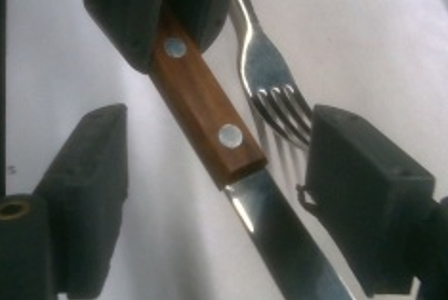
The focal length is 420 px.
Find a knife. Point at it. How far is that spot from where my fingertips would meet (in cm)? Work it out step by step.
Where the fingertips would meet: pixel (213, 131), depth ≈ 11.2 cm
Knife: pixel (317, 295), depth ≈ 8.4 cm
Forward = object depth - fingertip depth = 8.4 - 11.2 = -2.8 cm
Right of the fingertips ≈ 1.9 cm
Down from the fingertips ≈ 3.2 cm
Total distance = √(forward² + right² + down²) = √((-2.8)² + 1.9² + 3.2²) = 4.7 cm
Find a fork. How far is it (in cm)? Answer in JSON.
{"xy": [277, 102], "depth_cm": 17.4}
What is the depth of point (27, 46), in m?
0.162
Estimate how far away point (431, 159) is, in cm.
18.3
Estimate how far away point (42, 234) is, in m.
0.062
